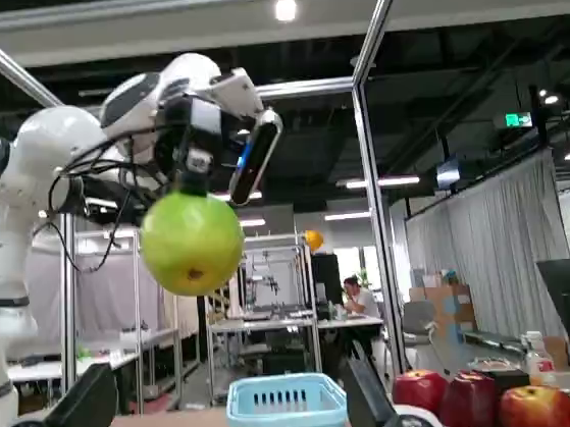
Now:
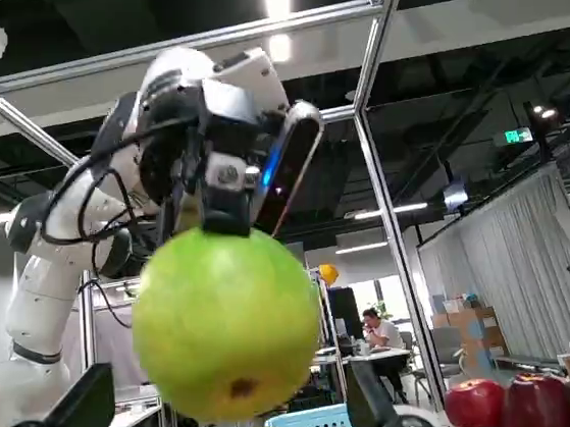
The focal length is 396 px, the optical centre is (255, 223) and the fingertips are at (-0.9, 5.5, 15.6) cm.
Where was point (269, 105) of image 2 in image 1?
[247, 109]
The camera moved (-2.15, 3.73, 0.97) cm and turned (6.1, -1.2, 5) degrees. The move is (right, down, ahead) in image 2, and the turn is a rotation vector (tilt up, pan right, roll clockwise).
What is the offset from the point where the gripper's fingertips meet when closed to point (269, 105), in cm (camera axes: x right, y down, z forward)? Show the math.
Same point in image 1: (247, 109)
Lens distortion: small
With the camera's turn undone = (247, 109) rotated by (-6.1, 1.2, -5) degrees = (248, 154)
Disparity in y = 154 - 105 = 49 px
Pixels from centre = 154 - 223 = -69 px
Depth = (focal length * move down - pixels from centre * move ahead) / disparity = (396 * 3.73 - (-69) * 0.97) / 49 = (1477.08 - (-66.93)) / 49 = 1544.01 / 49 = 31.5 cm
Right of the camera = (x - centre x) * depth / focal length = (269 - 255) * 31.5 / 396 = 1.1 cm
Down from the camera = (y - centre y) * depth / focal length = (105 - 223) * 31.5 / 396 = -9.4 cm
From the fingertips = (right, down, depth) - fingertips = (1.1, -9.4, 31.5) - (-0.9, 5.5, 15.6) = (2.0, -14.9, 15.9) cm
Is that point where the fingertips would close? no
